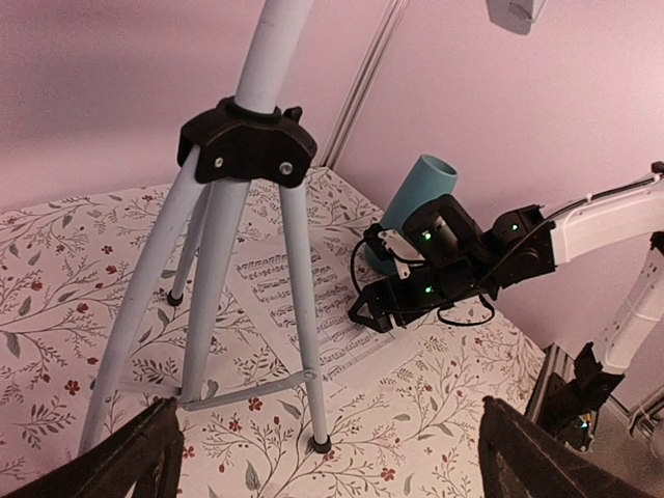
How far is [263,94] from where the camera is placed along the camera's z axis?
0.14 m

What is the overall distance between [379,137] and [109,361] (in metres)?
0.81

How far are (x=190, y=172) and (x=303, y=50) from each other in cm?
62.4

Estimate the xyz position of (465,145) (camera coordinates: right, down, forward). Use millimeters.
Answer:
(298, -215, 714)

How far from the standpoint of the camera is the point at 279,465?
30.6 cm

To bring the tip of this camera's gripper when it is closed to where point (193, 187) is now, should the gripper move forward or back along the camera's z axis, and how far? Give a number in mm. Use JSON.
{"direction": "forward", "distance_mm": 44}

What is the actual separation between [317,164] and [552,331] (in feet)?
2.36

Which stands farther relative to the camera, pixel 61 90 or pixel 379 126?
pixel 379 126

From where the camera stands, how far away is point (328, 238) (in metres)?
0.66

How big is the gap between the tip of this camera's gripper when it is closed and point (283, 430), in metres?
0.29

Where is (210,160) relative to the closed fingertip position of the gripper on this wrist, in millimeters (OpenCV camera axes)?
(-48, -86, 41)

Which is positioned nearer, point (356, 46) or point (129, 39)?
point (129, 39)

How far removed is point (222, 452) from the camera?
0.29 m

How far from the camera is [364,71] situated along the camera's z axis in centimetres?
80.0

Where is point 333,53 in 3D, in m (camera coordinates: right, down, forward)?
(0.011, -0.419, 0.702)

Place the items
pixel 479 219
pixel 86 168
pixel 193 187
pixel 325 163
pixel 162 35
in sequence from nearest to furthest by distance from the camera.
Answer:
pixel 193 187
pixel 162 35
pixel 86 168
pixel 479 219
pixel 325 163

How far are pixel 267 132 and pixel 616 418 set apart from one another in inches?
34.42

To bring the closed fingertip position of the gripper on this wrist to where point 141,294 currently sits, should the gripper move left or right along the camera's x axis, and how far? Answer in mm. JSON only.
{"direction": "left", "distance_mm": 88}

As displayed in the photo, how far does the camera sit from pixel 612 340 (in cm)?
38.7

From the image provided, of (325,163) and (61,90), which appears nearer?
(61,90)

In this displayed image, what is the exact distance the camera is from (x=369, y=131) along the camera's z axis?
86.4 cm

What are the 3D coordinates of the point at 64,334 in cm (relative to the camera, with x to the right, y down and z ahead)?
(-29.5, 10.1, 31.1)

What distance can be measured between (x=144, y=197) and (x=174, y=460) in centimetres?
55.2

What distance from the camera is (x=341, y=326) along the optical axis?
495 mm

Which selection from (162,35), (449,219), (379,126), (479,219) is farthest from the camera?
(379,126)

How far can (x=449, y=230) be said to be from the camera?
369mm

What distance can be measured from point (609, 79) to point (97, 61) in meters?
0.87
